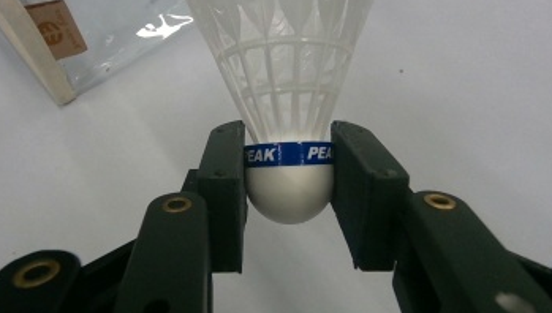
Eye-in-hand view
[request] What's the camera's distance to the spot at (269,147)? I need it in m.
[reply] About 0.096 metres
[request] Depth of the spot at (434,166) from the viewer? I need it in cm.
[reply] About 18.1 centimetres
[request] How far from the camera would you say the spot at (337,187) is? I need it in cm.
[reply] About 9.9 centimetres
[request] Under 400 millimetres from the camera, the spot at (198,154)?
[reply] Yes
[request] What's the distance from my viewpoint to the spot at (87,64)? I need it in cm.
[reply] About 21.2 centimetres
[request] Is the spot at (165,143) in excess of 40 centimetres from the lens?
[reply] No
